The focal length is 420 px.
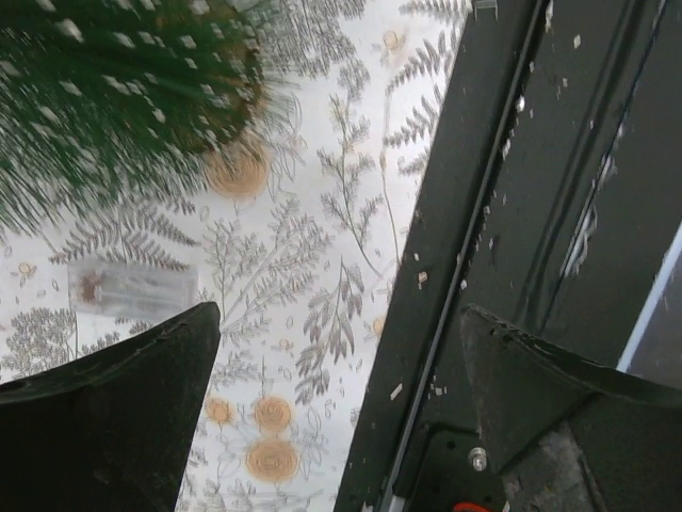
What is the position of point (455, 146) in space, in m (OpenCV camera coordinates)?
(0.069, -0.069, 0.253)

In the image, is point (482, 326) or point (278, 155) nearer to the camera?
point (482, 326)

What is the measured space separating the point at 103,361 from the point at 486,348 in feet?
0.326

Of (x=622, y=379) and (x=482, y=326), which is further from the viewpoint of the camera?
(x=482, y=326)

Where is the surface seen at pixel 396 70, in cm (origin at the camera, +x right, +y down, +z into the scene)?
(3.1, -10.9, 23.9)

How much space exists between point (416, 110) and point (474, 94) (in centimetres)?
3.6

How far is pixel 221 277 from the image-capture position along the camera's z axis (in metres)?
0.273

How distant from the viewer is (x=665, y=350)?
27.8 cm

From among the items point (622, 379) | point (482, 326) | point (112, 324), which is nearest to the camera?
point (622, 379)

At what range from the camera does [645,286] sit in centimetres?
26.6

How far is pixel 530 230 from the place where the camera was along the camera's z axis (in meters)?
0.261

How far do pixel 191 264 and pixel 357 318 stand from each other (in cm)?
11.5

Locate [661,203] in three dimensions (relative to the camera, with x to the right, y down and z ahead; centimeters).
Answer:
(19.6, -3.5, 25.2)

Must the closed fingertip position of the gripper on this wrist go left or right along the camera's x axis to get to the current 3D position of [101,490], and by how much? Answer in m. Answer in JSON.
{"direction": "left", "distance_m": 0.044}

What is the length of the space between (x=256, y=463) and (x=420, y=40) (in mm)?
308

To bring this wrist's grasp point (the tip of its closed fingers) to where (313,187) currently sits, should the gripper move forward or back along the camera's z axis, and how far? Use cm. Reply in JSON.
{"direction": "forward", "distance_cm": 10.8}

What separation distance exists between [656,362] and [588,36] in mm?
215

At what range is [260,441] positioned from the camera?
30.6 cm

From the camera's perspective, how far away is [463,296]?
0.900ft

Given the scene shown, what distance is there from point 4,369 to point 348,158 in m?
0.285

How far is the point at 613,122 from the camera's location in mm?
242

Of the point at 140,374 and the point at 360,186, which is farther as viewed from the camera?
the point at 360,186

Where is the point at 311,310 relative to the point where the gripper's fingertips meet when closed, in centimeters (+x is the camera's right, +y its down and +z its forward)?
(-1.9, 1.5, 12.9)

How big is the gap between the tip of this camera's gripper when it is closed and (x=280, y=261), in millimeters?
127

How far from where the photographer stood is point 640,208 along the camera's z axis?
0.253m

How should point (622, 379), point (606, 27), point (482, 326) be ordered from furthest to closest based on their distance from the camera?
point (606, 27) → point (482, 326) → point (622, 379)

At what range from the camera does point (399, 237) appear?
264mm
